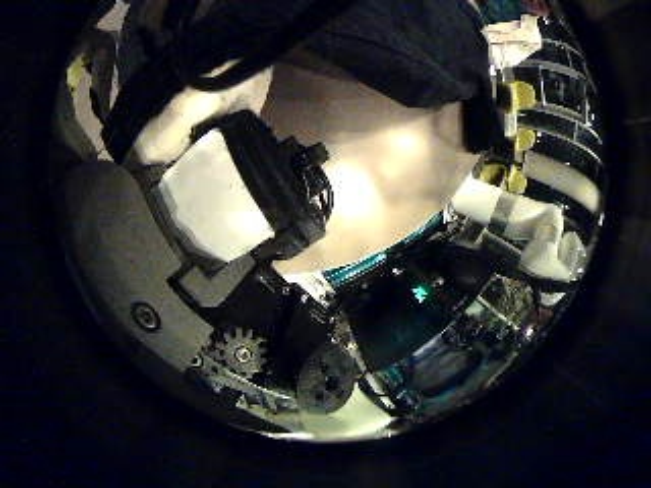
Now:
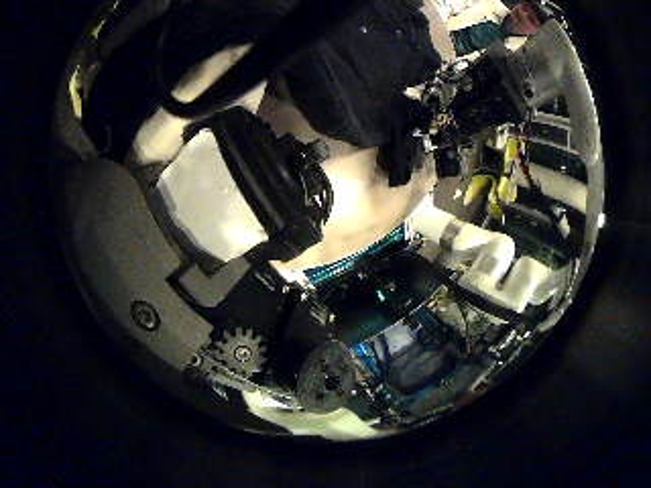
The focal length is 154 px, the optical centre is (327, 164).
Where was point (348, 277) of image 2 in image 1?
[374, 275]
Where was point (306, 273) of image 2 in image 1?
[325, 274]
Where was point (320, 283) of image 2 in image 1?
[341, 283]
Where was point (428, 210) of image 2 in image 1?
[472, 189]
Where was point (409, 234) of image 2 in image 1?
[451, 219]
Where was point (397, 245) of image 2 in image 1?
[434, 231]
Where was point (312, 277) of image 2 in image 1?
[331, 278]
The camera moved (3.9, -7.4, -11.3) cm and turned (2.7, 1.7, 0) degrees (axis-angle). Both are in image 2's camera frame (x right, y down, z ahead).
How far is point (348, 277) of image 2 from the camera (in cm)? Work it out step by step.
Same point in image 1: (374, 275)
Lens distortion: too large to triangulate
Depth ≈ 39.6 cm
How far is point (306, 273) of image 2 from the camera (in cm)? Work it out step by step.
Same point in image 1: (325, 274)
Lens distortion: too large to triangulate
Depth ≈ 34.5 cm
